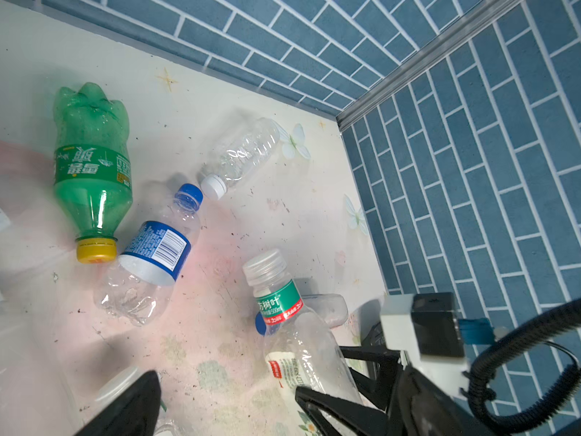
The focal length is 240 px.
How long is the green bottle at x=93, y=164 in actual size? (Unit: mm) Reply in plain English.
At full length, the green bottle at x=93, y=164 measures close to 165 mm.
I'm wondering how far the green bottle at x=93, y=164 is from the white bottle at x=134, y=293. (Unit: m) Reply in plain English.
Between the white bottle at x=134, y=293 and the green bottle at x=93, y=164, the distance is 0.117 m.
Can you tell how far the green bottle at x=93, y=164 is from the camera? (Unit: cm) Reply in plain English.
The range from the camera to the green bottle at x=93, y=164 is 22.0 cm.
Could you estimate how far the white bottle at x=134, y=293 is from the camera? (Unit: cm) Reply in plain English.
The white bottle at x=134, y=293 sits 24.1 cm from the camera.
